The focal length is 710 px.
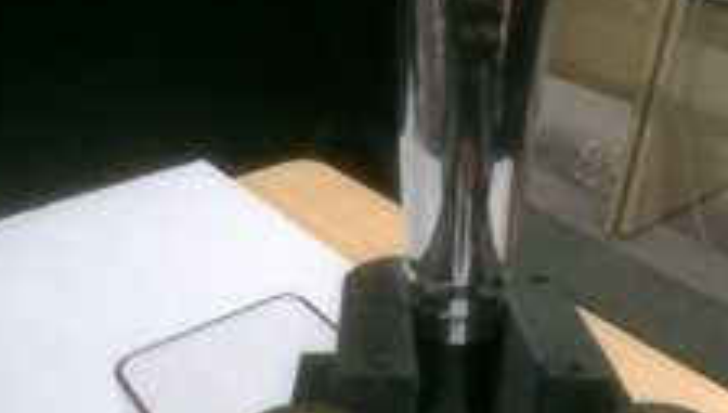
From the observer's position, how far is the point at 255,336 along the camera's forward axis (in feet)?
0.72

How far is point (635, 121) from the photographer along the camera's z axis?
1694mm

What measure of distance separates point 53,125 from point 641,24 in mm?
1442

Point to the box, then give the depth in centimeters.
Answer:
[196, 398], 21.3 centimeters

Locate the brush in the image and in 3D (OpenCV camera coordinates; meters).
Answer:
[466, 203], at (0.010, 0.000, 0.066)

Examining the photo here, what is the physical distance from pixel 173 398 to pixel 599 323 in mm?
287

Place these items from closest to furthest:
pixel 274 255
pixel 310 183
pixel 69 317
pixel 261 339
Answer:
pixel 261 339
pixel 69 317
pixel 274 255
pixel 310 183

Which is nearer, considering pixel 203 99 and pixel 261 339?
pixel 261 339

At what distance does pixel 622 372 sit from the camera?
14.88 inches

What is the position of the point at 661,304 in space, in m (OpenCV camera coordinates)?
(0.683, 0.224, 1.593)

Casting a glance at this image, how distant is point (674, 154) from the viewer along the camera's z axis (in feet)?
5.86

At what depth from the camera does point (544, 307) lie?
0.08 metres

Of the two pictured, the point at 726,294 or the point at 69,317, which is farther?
the point at 726,294

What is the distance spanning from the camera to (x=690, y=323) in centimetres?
153.3

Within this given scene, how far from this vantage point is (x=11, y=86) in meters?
0.48

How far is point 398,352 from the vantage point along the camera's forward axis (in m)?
0.08

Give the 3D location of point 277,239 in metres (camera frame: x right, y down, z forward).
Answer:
(-0.055, 0.021, 0.455)

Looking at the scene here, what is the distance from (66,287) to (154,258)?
0.174ft

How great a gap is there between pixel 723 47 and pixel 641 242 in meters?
0.53
